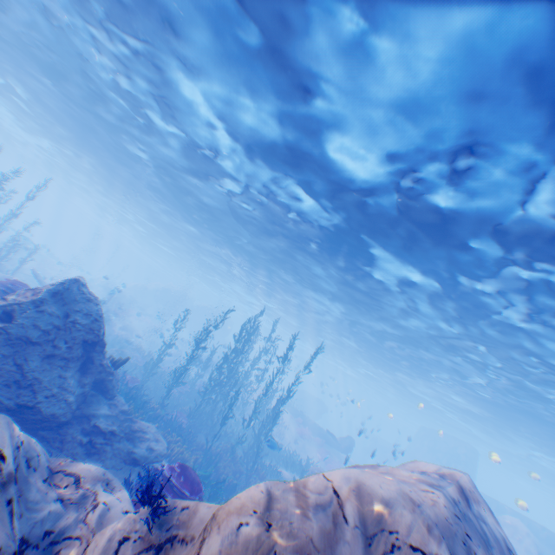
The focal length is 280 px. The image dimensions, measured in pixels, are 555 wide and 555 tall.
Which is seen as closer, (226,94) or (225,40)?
(225,40)

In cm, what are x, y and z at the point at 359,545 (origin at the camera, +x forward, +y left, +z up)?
(298, -88, -287)

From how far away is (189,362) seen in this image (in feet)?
49.6

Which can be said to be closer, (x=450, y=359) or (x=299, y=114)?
(x=299, y=114)

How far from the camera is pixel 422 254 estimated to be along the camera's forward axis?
38.6ft

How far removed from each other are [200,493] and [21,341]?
19.7 ft

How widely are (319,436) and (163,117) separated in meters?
30.4

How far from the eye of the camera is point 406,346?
22.7m

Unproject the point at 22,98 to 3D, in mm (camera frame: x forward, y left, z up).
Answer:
(21625, 19902, 13955)

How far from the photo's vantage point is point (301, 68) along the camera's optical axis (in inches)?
306

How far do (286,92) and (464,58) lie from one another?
4782mm

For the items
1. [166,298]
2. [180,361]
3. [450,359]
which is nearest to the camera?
[450,359]

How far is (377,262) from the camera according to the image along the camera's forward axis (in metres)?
14.2

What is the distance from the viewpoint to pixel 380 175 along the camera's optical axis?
9445mm

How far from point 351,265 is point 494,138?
9729mm

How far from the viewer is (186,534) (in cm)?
334

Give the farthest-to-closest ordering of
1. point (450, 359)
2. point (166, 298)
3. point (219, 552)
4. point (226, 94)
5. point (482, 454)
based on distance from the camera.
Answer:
point (482, 454) > point (166, 298) > point (450, 359) > point (226, 94) > point (219, 552)

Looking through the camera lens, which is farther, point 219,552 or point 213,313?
point 213,313

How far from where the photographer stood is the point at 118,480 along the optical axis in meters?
5.14

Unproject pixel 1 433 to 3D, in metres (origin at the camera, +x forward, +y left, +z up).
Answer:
(2.70, 2.68, -1.51)

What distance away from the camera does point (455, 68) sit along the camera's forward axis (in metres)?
5.95

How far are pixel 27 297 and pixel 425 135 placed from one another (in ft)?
37.9

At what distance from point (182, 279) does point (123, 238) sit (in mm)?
16044
